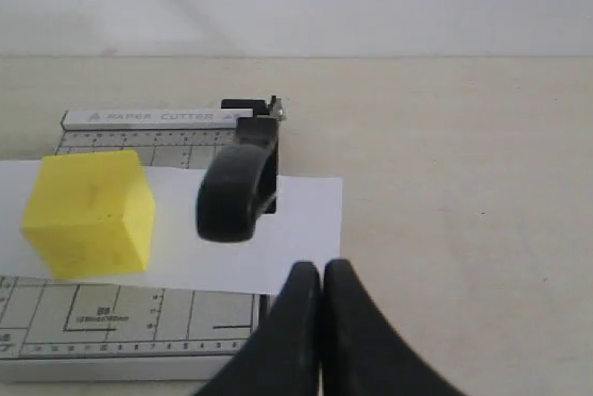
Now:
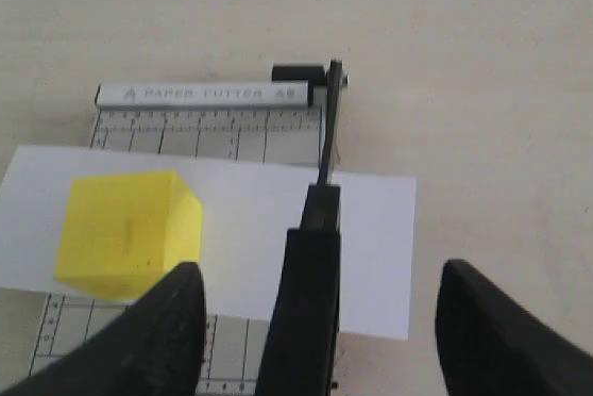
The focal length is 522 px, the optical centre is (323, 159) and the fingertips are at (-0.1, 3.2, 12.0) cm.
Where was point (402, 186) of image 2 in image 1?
[331, 184]
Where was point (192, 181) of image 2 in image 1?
[147, 184]
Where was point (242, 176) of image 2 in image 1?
[193, 179]
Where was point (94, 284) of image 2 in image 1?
[55, 246]
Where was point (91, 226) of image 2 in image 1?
[59, 189]
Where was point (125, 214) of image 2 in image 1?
[89, 182]
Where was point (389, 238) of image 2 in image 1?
[321, 221]
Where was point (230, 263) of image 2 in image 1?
[179, 247]
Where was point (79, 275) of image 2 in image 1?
[46, 225]
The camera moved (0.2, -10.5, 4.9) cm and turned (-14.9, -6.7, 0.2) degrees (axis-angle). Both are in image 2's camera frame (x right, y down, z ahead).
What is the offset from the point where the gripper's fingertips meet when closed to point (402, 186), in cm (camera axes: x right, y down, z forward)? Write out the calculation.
Same point in image 1: (331, 184)
Lens distortion: small
Without the rotation = (331, 184) rotated by (14.9, 6.7, -0.2) degrees = (393, 46)
Disparity in y = 46 - 186 = -140 px
Pixels from centre = 46 - 159 = -113 px
Depth = (focal length * move down - pixels from centre * move ahead) / disparity = (522 * (-10.5) - (-113) * 4.9) / (-140) = (-5481 - (-553.7)) / (-140) = -4927.3 / (-140) = 35.2 cm
Right of the camera = (x - centre x) * depth / focal length = (402 - 323) * 35.2 / 522 = 5.3 cm
Down from the camera = (y - centre y) * depth / focal length = (186 - 159) * 35.2 / 522 = 1.8 cm
Offset = (right, down, depth) - fingertips = (5.3, 1.8, 35.2) - (-0.1, 3.2, 12.0) = (5.4, -1.4, 23.2) cm
Between the fingers? no
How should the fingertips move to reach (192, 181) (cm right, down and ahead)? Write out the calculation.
Same point in image 1: (147, 184)
Lens distortion: small
Without the rotation = (147, 184) rotated by (14.9, 6.7, -0.2) degrees = (210, 48)
Disparity in y = 48 - 181 = -133 px
Pixels from centre = 48 - 159 = -111 px
Depth = (focal length * move down - pixels from centre * move ahead) / disparity = (522 * (-10.5) - (-111) * 4.9) / (-133) = (-5481 - (-543.9)) / (-133) = -4937.1 / (-133) = 37.1 cm
Right of the camera = (x - centre x) * depth / focal length = (192 - 323) * 37.1 / 522 = -9.3 cm
Down from the camera = (y - centre y) * depth / focal length = (181 - 159) * 37.1 / 522 = 1.6 cm
Offset = (right, down, depth) - fingertips = (-9.3, 1.6, 37.1) - (-0.1, 3.2, 12.0) = (-9.2, -1.6, 25.1) cm
Between the fingers? no
